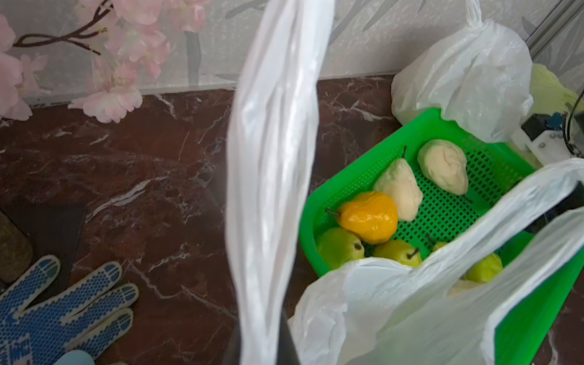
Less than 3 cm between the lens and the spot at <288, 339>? Nope
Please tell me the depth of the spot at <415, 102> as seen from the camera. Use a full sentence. The depth of the spot at <415, 102> is 56.9 cm.
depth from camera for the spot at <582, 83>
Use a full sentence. The spot at <582, 83> sits 78.6 cm from the camera.
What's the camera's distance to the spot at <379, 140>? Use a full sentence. The depth of the spot at <379, 140> is 63.7 cm.
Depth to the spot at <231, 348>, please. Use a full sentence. In camera coordinates, the spot at <231, 348> has a depth of 8.2 cm.
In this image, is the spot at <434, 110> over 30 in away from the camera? Nope
